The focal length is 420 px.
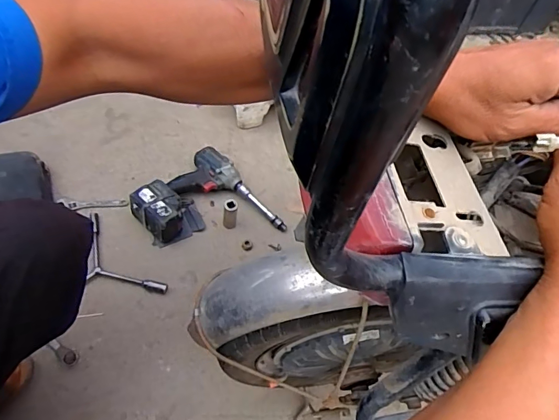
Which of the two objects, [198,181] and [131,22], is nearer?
[131,22]

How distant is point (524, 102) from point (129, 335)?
708 millimetres

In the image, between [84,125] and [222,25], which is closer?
[222,25]

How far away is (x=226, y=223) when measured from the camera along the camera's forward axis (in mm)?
911

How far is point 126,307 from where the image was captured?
0.78 m

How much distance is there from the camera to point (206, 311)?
0.48 meters

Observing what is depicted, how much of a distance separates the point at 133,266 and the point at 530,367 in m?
0.74

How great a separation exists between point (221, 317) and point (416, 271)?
0.889 ft

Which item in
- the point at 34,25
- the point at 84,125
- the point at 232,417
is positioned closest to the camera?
the point at 34,25

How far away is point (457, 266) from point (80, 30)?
0.912 feet

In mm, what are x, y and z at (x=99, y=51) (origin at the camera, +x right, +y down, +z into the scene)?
(-121, -106, 280)

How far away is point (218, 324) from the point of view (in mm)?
462

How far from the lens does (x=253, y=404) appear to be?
0.73 meters

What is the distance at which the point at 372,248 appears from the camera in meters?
0.24

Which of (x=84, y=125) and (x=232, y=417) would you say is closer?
(x=232, y=417)

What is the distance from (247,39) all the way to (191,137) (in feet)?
2.52

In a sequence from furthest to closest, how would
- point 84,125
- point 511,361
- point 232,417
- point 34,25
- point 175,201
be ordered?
point 84,125 > point 175,201 > point 232,417 > point 34,25 > point 511,361

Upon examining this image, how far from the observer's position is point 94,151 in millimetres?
959

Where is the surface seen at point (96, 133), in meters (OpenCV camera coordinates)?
(-0.431, -0.180, 0.985)

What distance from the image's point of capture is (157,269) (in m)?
0.83

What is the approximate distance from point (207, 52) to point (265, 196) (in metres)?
0.69

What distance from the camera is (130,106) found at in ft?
3.40

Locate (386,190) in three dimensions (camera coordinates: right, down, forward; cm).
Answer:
(6.8, -1.3, 26.6)
